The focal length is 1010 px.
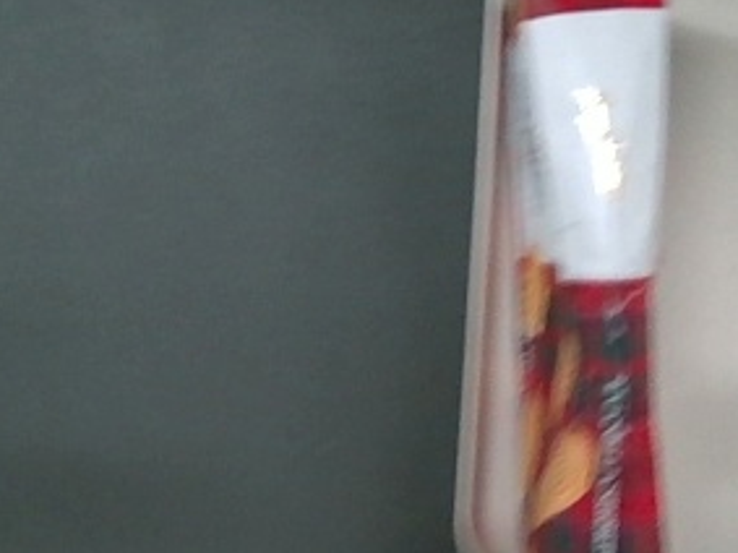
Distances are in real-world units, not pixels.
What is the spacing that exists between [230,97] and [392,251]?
0.281 ft

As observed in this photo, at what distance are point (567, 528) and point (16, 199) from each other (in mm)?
255

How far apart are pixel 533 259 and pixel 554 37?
6.5cm

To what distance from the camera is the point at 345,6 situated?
38.5cm

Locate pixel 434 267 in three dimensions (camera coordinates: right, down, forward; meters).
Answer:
(0.025, -0.003, 0.387)

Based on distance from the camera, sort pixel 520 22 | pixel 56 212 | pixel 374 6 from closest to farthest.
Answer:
1. pixel 520 22
2. pixel 374 6
3. pixel 56 212

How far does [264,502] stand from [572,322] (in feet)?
0.571

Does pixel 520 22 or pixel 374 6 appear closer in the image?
pixel 520 22

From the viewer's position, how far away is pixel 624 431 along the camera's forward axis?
0.916 feet

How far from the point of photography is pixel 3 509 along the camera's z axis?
1.382ft

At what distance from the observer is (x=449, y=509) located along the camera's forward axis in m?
0.394

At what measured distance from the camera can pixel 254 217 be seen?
39.6 centimetres

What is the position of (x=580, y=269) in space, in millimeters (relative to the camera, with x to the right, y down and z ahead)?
(59, -2, 281)

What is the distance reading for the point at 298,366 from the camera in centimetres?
39.8

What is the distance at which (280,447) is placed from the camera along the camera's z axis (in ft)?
1.318

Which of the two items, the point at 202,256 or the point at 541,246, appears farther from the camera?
the point at 202,256

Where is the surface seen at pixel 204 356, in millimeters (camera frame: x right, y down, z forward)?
(-65, 32, 403)

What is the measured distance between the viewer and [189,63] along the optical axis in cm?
39.5

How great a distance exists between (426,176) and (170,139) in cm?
10.1

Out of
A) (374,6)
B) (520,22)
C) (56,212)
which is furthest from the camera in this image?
(56,212)

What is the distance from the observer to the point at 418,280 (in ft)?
1.275

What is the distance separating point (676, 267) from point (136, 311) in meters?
0.210

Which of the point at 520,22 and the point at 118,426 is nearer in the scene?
the point at 520,22
